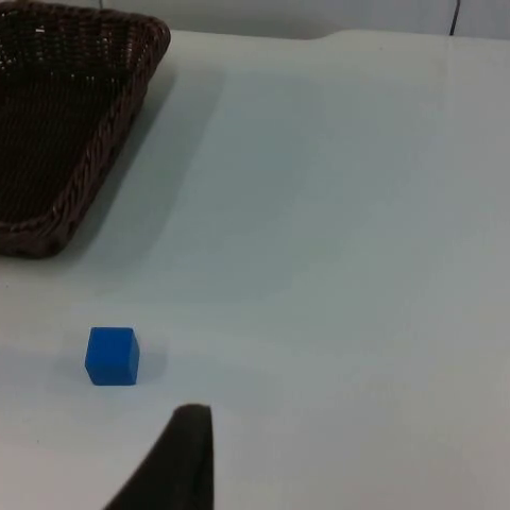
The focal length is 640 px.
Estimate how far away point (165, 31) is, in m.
0.61
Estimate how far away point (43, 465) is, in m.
0.42
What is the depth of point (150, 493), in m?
0.08
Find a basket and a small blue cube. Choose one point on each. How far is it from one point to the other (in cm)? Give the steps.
Basket: pixel (104, 149), depth ≈ 51.1 cm
Small blue cube: pixel (112, 356), depth ≈ 43.1 cm
Gap in the image plane ≈ 15.5 cm
Depth gap = 51.1 - 43.1 = 8.0 cm
Total distance = √(gap in the image plane² + depth gap²) = √(15.5² + 8.0²) = 17.4 cm
